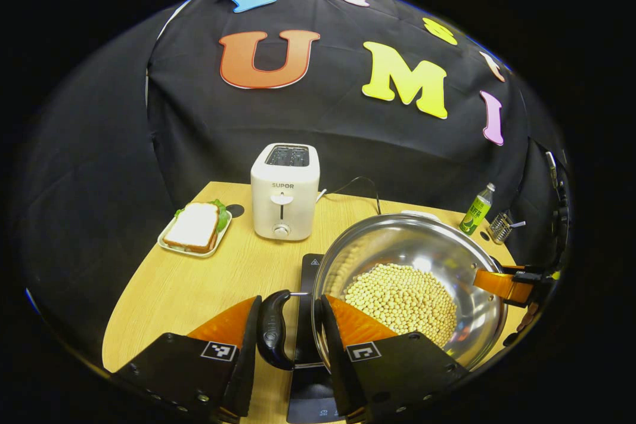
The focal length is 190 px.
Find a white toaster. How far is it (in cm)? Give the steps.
Position in the image: (284, 191)
Edges: (251, 192), (319, 192)
Span in pixels = 319 - 251 = 68 px
Physical span ~ 11.2 cm
Distance = focal length * physical span / span in pixels = 190 * 11.2 / 68 = 31.3 cm
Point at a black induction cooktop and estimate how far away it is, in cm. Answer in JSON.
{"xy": [307, 274], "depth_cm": 26.9}
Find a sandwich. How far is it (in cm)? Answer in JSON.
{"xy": [194, 229], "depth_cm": 31.6}
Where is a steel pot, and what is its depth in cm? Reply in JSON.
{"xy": [441, 250], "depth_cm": 20.3}
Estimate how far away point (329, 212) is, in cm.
47.7
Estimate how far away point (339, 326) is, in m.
0.09
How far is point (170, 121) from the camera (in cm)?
44.8
